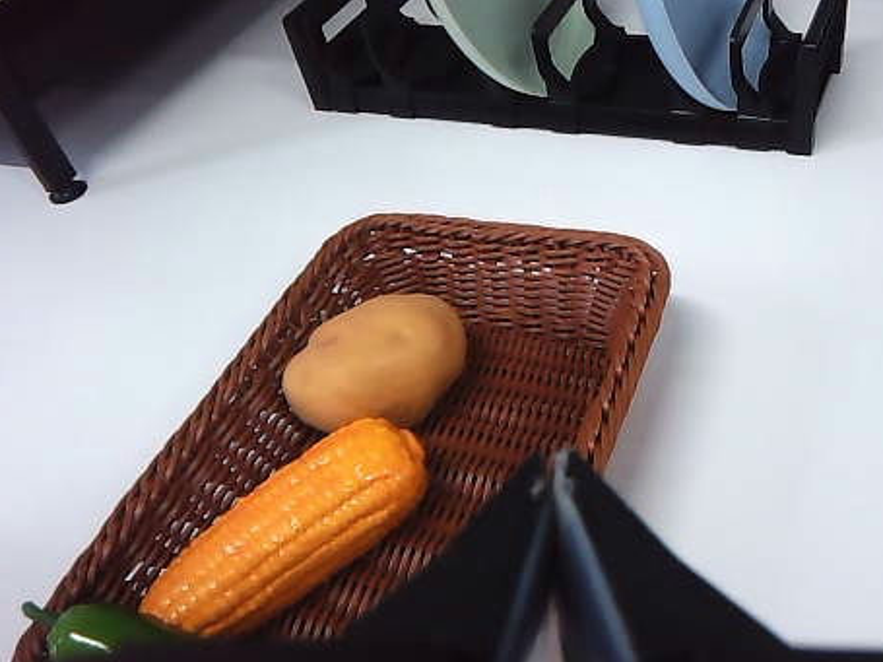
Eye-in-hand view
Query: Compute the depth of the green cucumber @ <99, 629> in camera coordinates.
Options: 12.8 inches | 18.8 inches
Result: 12.8 inches
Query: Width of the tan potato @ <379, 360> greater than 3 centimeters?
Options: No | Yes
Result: Yes
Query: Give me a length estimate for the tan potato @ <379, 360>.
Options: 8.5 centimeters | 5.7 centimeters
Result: 8.5 centimeters
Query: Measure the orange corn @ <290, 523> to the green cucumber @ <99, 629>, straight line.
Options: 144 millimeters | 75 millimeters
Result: 75 millimeters
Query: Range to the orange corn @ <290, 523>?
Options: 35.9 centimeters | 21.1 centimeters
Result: 35.9 centimeters
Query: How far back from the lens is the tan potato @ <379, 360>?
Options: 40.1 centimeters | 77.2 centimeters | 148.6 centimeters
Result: 40.1 centimeters
